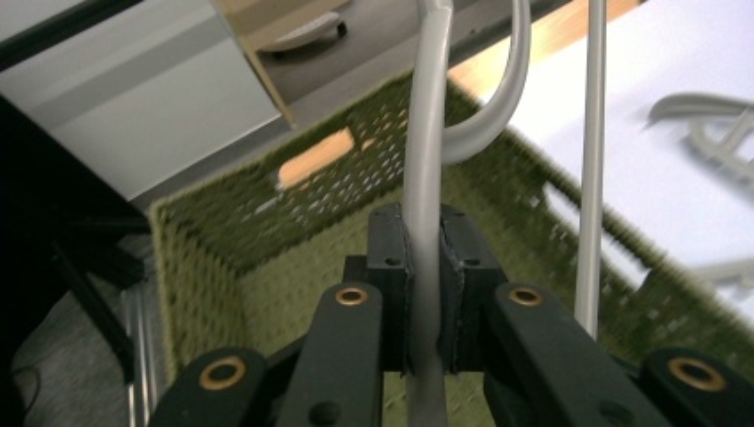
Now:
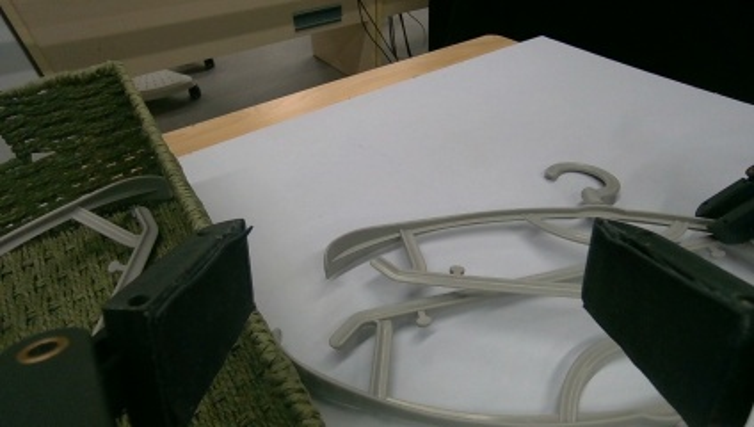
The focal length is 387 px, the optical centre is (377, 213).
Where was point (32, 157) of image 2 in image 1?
[364, 144]
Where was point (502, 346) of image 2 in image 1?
out of view
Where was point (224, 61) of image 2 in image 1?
out of view
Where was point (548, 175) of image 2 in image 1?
out of view
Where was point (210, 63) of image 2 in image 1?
out of view
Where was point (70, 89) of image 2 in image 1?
[394, 88]
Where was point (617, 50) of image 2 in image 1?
out of view
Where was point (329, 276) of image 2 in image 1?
hidden
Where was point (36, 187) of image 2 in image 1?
[363, 167]
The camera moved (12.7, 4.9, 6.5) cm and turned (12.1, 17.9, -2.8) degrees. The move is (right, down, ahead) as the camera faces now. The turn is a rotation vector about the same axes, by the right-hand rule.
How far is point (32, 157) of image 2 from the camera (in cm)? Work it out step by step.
Match in image 1: (364, 144)
Lens distortion: small
Corrected for the turn = (364, 144) rotated by (-12.1, -17.9, 2.8) degrees = (240, 222)
Parallax in x = 240 - 32 = 208 px
Pixels from centre = 240 - 377 = -137 px
Depth = (focal length * move right - pixels from centre * move ahead) / parallax = (387 * 12.7 - (-137) * 6.5) / 208 = (4914.9 - (-890.5)) / 208 = 5805.4 / 208 = 27.9 cm
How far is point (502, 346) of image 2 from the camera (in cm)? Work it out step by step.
Match in image 1: out of view, so can't triangulate
Estimated depth: about 24.5 cm
